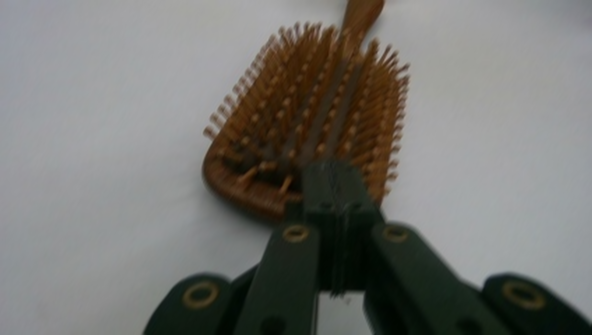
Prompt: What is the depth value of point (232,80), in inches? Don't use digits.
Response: Eight inches.

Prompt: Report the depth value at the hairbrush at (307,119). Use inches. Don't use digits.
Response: Five inches.

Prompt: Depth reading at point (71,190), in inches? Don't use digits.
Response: Five inches.

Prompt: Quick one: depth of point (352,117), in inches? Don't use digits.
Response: Six inches.

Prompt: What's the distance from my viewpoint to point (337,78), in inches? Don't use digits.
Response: Seven inches.

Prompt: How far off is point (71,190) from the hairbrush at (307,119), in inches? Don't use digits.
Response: Four inches.

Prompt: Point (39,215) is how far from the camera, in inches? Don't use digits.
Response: Five inches.

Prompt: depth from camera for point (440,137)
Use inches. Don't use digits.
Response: Seven inches.

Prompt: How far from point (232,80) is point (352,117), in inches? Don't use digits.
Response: Four inches.

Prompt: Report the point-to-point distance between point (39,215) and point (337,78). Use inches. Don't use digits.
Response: Six inches.

